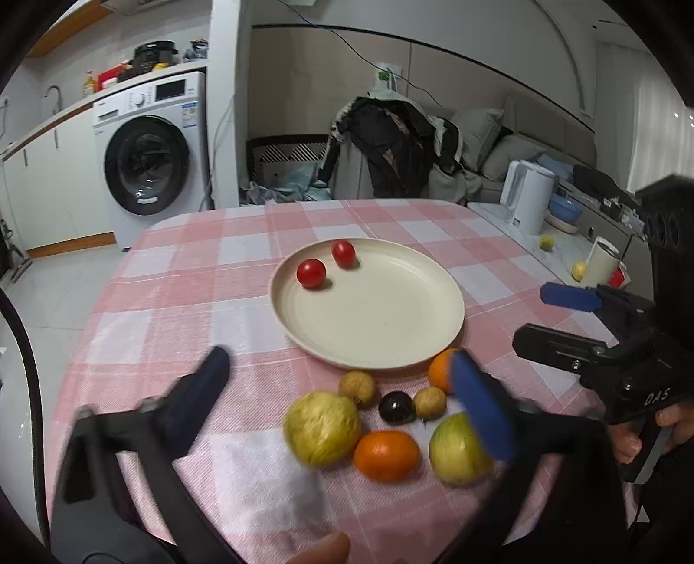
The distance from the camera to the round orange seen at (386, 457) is 12.1 cm.
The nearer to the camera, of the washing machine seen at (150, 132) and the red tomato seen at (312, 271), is the red tomato.
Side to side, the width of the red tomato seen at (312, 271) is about 3.0 cm.
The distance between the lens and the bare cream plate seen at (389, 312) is 26.4 cm.
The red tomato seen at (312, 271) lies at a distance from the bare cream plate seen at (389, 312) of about 8.9 cm.
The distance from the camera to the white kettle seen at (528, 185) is 63.5 cm.
